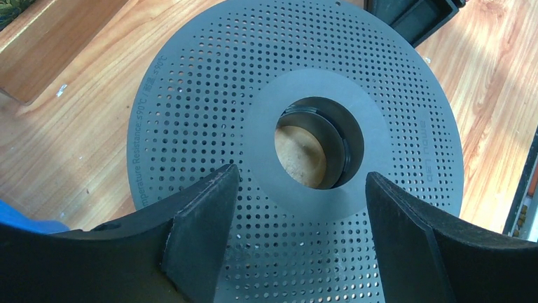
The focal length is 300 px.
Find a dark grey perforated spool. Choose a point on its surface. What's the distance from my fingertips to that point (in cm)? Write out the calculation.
Where the fingertips would meet: pixel (300, 175), depth: about 14.9 cm
Dark grey perforated spool: pixel (230, 66), depth: about 16.6 cm
Forward = object depth - fingertip depth = 16.6 - 14.9 = 1.7 cm
Right of the fingertips: about -3.9 cm
Down from the fingertips: about -5.8 cm
Distance = sqrt(forward^2 + right^2 + down^2) = sqrt(1.7^2 + (-3.9)^2 + (-5.8)^2) = 7.2 cm
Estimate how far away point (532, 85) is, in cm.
34.7
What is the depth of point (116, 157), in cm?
19.9
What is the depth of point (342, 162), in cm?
20.0
